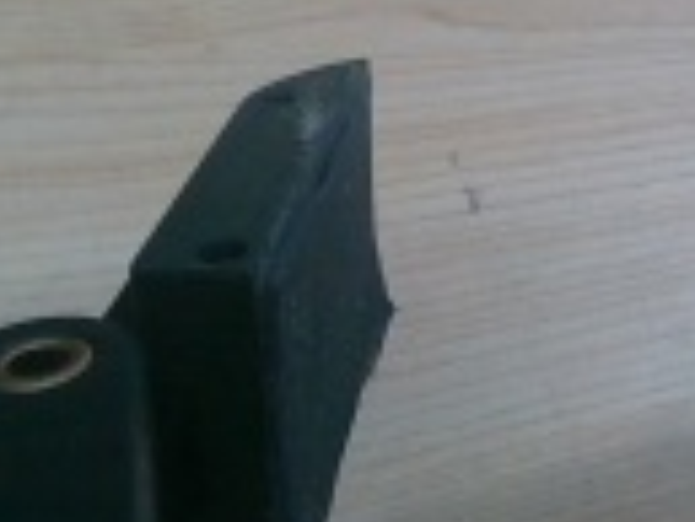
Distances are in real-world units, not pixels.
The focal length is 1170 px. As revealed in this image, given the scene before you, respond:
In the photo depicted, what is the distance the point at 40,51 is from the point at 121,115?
0.018 m

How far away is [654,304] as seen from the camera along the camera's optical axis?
0.179 m

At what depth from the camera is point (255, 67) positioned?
7.71 inches

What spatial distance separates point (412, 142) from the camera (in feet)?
0.625

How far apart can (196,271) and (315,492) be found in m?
0.022

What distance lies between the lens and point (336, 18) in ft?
0.664

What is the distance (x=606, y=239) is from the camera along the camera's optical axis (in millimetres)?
184

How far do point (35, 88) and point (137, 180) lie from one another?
24 mm

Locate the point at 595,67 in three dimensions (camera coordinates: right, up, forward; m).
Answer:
(0.044, 0.034, 0.202)

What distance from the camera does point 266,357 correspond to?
0.078 meters

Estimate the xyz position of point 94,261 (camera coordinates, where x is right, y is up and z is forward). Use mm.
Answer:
(-35, 1, 176)

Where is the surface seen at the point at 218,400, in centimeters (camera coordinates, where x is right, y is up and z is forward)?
(-0.8, -0.9, 7.9)

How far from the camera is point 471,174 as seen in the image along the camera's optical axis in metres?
0.189

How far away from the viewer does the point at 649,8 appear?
21.0 centimetres

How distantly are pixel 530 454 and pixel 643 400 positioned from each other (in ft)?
0.064

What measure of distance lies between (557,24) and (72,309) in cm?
9.6

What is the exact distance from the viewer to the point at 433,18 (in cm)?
20.4
